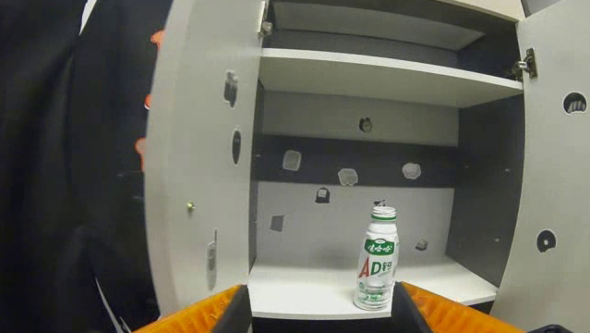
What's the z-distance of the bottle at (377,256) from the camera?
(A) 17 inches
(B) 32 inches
(A)

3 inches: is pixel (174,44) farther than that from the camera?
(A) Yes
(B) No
(A)

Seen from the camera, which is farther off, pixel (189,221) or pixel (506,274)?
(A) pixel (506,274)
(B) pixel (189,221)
(A)

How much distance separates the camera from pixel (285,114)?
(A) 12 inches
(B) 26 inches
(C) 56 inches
(B)

